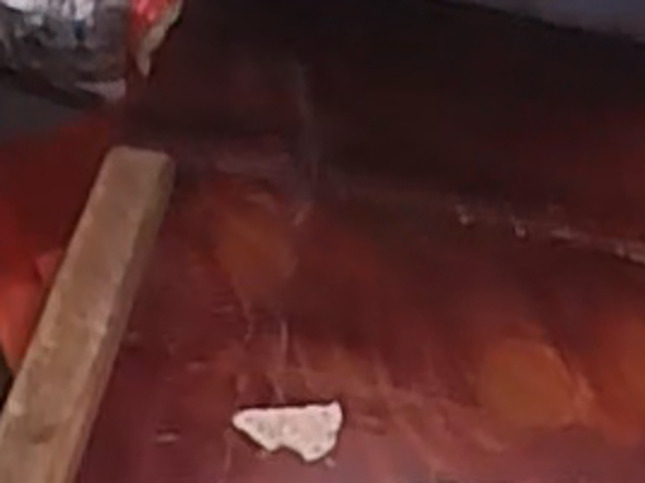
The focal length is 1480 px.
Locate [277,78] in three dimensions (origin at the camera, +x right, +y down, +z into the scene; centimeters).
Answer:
(-2.4, -8.8, 79.3)

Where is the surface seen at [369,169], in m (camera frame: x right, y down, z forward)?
(0.024, -0.037, 0.753)

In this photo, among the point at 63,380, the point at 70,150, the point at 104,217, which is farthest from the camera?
the point at 70,150

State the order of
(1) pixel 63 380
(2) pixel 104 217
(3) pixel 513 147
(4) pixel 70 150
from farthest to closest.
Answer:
1. (4) pixel 70 150
2. (3) pixel 513 147
3. (2) pixel 104 217
4. (1) pixel 63 380

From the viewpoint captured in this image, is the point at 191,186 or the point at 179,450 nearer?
the point at 179,450

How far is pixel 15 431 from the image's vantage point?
0.569 meters

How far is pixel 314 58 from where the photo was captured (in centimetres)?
80.7

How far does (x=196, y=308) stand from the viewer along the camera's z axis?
2.209 feet

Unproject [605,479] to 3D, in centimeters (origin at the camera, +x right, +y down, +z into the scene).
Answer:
(11.6, 9.8, 61.7)

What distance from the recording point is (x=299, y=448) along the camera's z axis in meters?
0.617

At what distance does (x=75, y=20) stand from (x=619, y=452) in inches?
16.06

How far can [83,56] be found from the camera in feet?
2.841

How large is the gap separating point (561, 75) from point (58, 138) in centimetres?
37.9

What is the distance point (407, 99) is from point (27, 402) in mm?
312

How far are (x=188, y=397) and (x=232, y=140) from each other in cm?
17.6

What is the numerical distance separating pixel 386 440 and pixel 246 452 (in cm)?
6.1

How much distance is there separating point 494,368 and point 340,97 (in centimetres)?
19.9

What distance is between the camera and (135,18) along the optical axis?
850 millimetres

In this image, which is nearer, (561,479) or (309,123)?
(561,479)

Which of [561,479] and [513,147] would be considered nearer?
[561,479]

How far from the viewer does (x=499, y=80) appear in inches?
32.28

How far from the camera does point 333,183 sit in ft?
2.427

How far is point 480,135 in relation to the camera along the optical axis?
77.4 centimetres
